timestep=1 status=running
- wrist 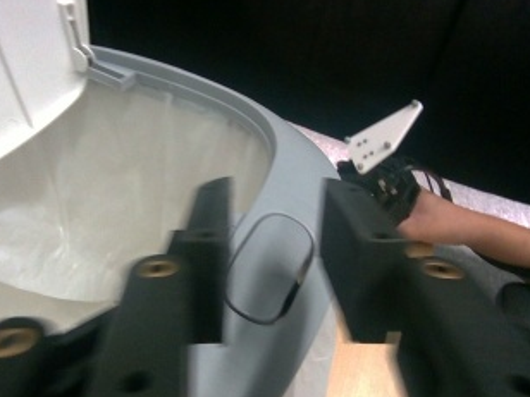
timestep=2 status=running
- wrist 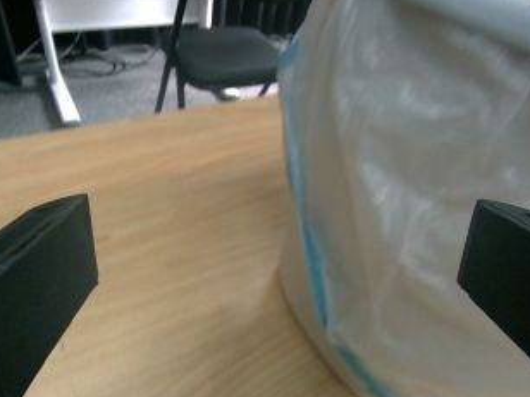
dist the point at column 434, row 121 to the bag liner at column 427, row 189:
1 inch
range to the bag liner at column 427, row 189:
6 inches
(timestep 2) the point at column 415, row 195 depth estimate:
6 inches
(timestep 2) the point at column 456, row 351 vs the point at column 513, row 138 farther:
The point at column 456, row 351
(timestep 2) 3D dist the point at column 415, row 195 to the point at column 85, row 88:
76 inches
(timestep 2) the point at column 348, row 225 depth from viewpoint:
8 inches
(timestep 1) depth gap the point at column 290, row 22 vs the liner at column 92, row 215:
36 inches
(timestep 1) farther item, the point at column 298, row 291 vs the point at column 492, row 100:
The point at column 492, row 100
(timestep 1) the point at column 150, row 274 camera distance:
3 inches
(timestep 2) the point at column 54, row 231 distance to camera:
3 inches
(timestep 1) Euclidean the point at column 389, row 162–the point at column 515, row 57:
38 inches
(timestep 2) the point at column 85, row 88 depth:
70 inches
